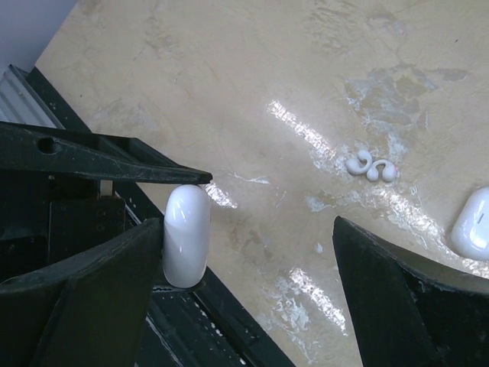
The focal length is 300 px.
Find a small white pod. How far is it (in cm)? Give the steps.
Pixel: (187, 213)
Opposite edges: (185, 287), (188, 185)
Size in pixels = sqrt((188 - 185)^2 + (287 - 185)^2) = 102 px
Physical size ≈ 5.2 cm
Distance from the camera = focal length * physical size / size in pixels = 300 * 5.2 / 102 = 15.3 cm
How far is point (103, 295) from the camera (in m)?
0.088
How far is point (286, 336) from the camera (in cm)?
31.8
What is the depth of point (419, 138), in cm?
30.1
